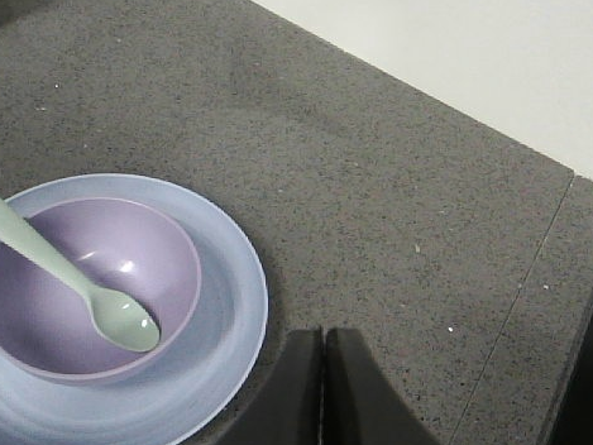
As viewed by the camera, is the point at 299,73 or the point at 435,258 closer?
the point at 435,258

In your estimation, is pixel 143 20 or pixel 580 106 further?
pixel 143 20

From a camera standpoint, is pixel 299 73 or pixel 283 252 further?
pixel 299 73

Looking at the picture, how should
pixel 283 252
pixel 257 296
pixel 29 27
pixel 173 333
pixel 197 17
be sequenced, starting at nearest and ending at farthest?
1. pixel 173 333
2. pixel 257 296
3. pixel 283 252
4. pixel 29 27
5. pixel 197 17

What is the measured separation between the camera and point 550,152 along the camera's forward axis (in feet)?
2.031

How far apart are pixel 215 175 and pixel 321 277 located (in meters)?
0.134

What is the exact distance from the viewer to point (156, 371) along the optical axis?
0.422 metres

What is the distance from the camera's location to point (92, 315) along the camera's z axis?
429mm

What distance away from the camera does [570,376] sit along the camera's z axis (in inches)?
18.27

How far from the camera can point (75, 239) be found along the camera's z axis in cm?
46.4

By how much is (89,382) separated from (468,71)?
446 millimetres

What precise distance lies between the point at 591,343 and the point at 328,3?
418mm

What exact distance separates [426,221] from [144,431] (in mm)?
291

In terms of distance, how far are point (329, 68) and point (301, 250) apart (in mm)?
245

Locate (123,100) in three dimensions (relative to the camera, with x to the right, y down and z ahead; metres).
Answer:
(-0.158, -0.112, 0.588)

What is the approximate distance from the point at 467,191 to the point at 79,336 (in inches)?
13.96

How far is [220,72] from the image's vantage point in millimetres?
635

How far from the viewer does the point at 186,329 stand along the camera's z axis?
44.2cm

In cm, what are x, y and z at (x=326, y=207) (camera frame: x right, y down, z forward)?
(2.7, -1.2, 54.1)

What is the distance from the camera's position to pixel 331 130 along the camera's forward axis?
0.604 metres

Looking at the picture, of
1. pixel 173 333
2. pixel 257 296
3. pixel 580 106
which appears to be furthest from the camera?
pixel 580 106

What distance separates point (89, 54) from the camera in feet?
2.032

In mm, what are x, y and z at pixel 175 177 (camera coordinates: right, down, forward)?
(-102, -38, 537)
